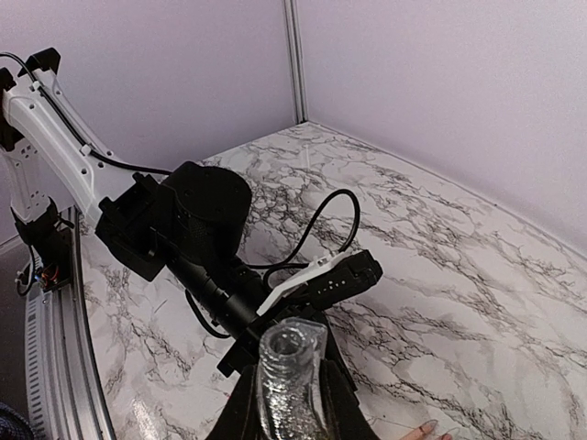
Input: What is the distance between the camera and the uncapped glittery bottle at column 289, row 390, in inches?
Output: 2.8 inches.
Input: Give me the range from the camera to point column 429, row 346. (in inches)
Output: 13.0 inches.
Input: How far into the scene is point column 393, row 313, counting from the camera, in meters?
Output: 0.376 meters.
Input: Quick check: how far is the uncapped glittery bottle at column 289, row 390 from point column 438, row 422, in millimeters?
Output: 294 millimeters.
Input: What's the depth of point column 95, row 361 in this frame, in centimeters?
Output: 34.9 centimeters.
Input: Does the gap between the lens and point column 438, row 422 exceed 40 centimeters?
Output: No.
